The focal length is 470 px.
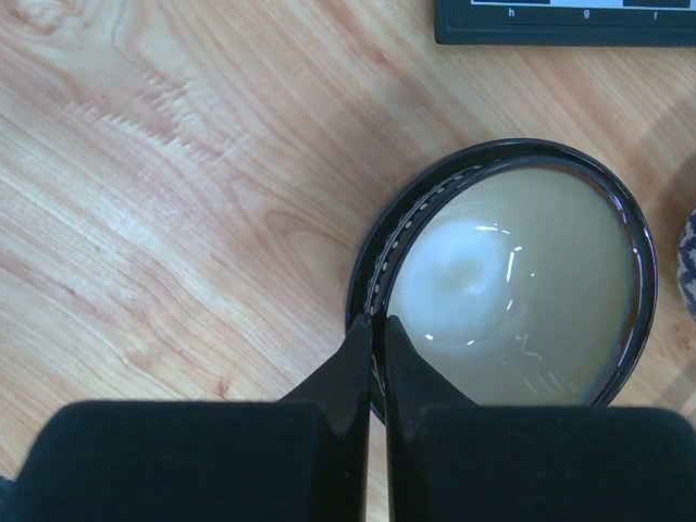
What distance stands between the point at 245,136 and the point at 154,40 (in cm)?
4.9

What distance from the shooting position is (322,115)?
0.681ft

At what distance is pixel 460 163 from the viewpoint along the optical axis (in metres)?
0.15

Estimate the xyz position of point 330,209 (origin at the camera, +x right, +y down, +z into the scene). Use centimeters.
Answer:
(-0.8, -2.4, 21.6)

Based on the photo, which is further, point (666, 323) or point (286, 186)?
point (666, 323)

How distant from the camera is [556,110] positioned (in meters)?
0.22

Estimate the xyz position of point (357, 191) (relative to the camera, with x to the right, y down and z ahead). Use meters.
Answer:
(0.005, -0.032, 0.217)

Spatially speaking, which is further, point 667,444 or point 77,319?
point 77,319

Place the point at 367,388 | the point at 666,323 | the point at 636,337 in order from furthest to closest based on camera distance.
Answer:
the point at 666,323 > the point at 636,337 > the point at 367,388

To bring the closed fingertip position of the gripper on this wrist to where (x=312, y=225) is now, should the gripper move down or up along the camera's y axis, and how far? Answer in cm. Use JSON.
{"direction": "up", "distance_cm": 3.6}

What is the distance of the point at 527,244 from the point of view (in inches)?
6.79

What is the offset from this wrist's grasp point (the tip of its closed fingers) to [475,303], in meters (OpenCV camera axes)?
(0.040, -0.003, 0.029)

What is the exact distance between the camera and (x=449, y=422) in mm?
33

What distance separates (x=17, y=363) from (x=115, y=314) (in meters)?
0.04

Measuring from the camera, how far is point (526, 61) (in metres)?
0.22

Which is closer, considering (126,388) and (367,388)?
(367,388)

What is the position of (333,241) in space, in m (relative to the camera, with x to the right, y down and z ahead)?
(-0.006, -0.009, 0.219)

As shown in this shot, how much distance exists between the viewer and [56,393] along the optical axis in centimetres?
21.3

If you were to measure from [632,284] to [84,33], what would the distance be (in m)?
0.23

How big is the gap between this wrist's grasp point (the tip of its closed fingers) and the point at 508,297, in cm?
6.1

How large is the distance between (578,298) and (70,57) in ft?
0.72

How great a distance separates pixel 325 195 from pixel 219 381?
100 millimetres

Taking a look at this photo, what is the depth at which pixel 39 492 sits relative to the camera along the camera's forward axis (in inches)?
1.24

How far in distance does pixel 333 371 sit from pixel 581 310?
0.405 ft

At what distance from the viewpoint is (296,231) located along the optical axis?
0.22m

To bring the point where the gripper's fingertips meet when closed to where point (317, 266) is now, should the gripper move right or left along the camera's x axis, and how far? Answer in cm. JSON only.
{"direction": "left", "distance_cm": 2.4}

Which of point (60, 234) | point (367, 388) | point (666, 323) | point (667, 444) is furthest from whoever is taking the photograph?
point (666, 323)
